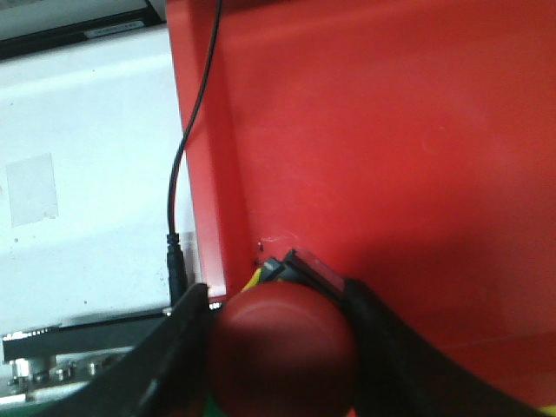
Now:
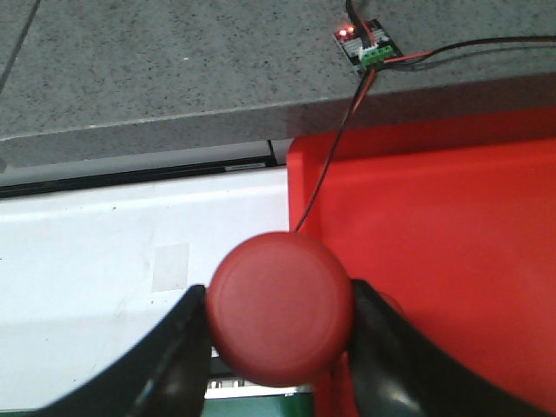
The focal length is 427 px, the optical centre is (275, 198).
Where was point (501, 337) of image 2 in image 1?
[465, 230]
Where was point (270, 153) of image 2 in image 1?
[146, 4]
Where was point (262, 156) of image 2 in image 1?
[137, 10]
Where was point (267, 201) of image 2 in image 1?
[152, 79]
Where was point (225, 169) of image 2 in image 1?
[86, 36]
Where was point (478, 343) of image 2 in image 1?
[437, 241]
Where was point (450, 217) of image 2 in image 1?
[402, 77]
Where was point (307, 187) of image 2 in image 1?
[201, 54]
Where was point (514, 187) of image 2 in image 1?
[487, 23]
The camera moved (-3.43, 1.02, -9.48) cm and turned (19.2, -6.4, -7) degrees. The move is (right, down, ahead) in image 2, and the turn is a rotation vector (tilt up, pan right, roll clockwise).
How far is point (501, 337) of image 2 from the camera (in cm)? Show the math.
In image 1: (465, 230)
Lens distortion: small
Without the rotation = (465, 230) rotated by (-19.2, 6.4, 7) degrees = (533, 422)
Parallax in y = 422 - 337 = 85 px
Pixels from centre = 422 - 198 = 224 px
Depth = (focal length · move down - pixels from centre · move ahead) / parallax = (427 · 1.02 - 224 · (-9.48)) / 85 = (435.54 - (-2123.52)) / 85 = 2559.06 / 85 = 30.1 cm
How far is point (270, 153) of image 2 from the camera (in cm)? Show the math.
In image 1: (146, 4)
Lens distortion: small
Without the rotation = (146, 4) rotated by (-19.2, 6.4, 7) degrees = (219, 152)
Parallax in x = 219 - 270 = -51 px
Pixels from centre = 219 - 275 = -56 px
Depth = (focal length · move right - pixels from centre · move ahead) / parallax = (427 · (-3.43) - (-56) · (-9.48)) / (-51) = (-1464.61 - 530.88) / (-51) = -1995.49 / (-51) = 39.1 cm
